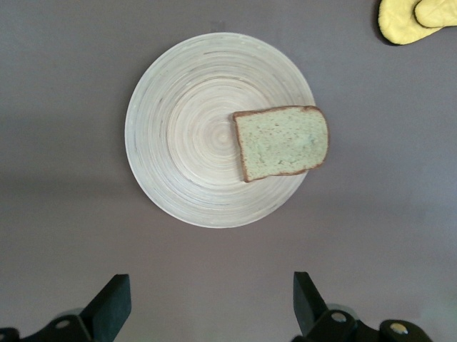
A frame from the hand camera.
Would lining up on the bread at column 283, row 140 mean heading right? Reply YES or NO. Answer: YES
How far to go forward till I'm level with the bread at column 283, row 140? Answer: around 0.283 m
